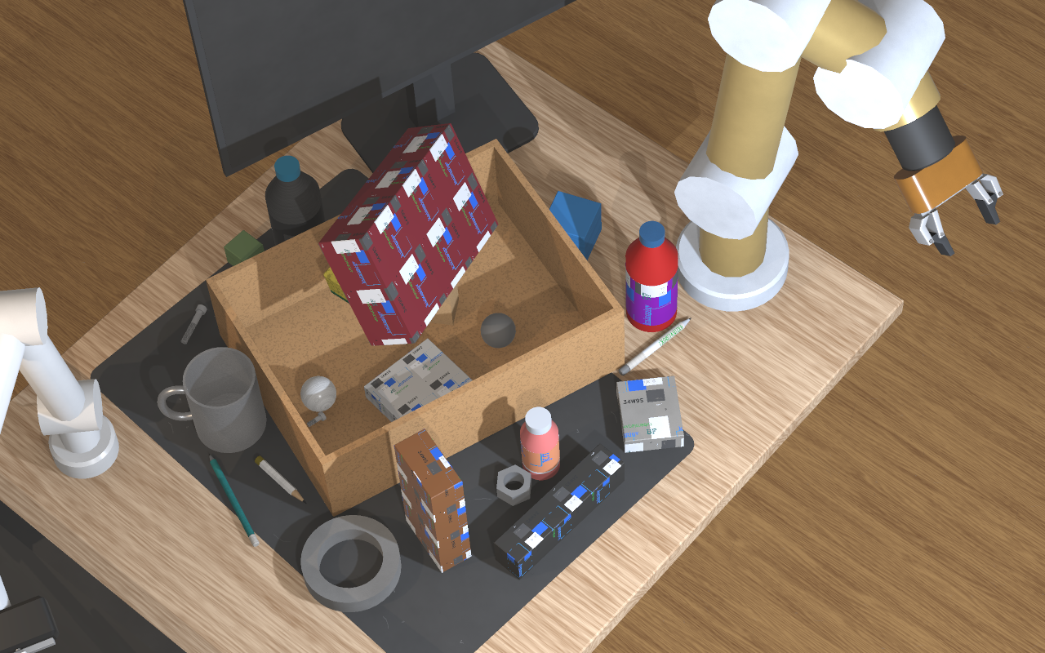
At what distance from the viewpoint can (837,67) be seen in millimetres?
2611

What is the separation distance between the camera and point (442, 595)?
9.110 feet

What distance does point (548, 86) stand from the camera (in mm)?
3185

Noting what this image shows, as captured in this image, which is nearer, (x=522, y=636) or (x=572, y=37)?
(x=522, y=636)

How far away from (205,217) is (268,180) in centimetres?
110.1

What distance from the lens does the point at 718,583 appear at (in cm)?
376.5

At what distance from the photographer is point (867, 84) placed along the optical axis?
2613 mm

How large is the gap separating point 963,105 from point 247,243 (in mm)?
1697

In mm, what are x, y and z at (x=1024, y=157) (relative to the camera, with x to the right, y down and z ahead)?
(868, -292, 4196)

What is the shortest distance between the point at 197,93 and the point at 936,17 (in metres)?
1.99

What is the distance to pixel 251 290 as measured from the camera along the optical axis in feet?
9.64

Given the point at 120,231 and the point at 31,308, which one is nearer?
the point at 31,308

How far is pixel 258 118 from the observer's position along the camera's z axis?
115.08 inches

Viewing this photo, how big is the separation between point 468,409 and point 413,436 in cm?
14.1

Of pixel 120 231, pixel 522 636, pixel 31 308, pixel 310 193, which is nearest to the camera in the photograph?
pixel 31 308

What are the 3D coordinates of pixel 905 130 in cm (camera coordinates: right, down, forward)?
(42.0, -21.5, 265.6)

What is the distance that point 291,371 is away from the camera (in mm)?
2950
